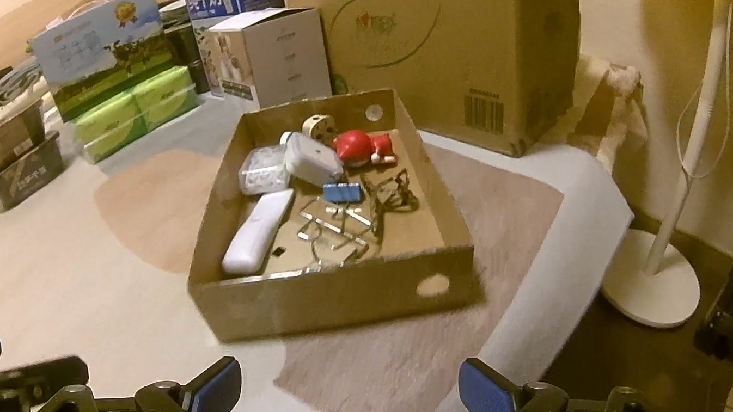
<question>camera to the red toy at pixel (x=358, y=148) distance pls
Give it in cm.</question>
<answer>45.8 centimetres</answer>
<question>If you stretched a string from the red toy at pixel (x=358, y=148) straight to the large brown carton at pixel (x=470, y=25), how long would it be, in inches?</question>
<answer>7.8 inches</answer>
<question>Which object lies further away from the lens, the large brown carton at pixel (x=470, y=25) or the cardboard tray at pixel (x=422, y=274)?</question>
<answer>the large brown carton</answer>
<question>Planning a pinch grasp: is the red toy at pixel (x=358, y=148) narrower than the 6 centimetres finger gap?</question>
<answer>yes</answer>
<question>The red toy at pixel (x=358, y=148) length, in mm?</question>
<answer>68 millimetres</answer>
